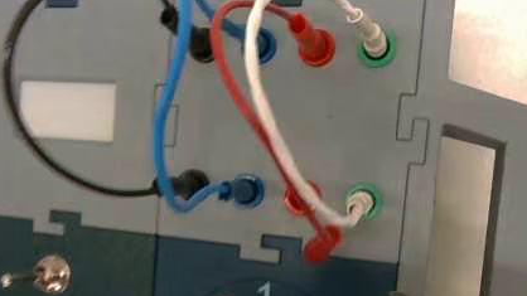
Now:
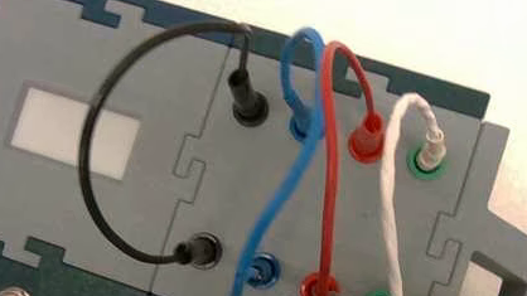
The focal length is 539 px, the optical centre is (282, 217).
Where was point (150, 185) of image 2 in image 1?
[136, 139]
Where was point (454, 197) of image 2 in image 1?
[412, 75]
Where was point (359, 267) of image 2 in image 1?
[336, 167]
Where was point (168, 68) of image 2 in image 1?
[127, 29]
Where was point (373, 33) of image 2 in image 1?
out of view
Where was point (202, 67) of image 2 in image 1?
[155, 19]
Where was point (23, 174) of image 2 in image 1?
[33, 157]
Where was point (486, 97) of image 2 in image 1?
out of view
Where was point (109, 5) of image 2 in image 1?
out of view
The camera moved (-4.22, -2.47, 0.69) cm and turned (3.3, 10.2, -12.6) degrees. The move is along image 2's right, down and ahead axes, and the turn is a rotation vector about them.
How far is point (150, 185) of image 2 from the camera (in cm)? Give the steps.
Match in image 1: (136, 139)
Lens distortion: small
Corrected for the turn = (136, 139) rotated by (-3.3, -10.2, 12.6) degrees = (48, 124)
Parallax in x = 48 - 150 = -102 px
Pixels from centre = 48 - 282 = -234 px
Depth = (focal length * move right - pixels from centre * move ahead) / parallax = (539 * (-4.22) - (-234) * 0.69) / (-102) = (-2274.58 - (-161.46)) / (-102) = -2113.12 / (-102) = 20.7 cm
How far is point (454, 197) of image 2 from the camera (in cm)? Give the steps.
Match in image 1: (412, 75)
Lens distortion: small
Corrected for the turn = (412, 75) rotated by (-3.3, -10.2, 12.6) degrees = (337, 131)
Parallax in x = 337 - 454 = -117 px
Pixels from centre = 337 - 282 = 55 px
Depth = (focal length * move right - pixels from centre * move ahead) / parallax = (539 * (-4.22) - 55 * 0.69) / (-117) = (-2274.58 - 37.95) / (-117) = -2312.53 / (-117) = 19.8 cm
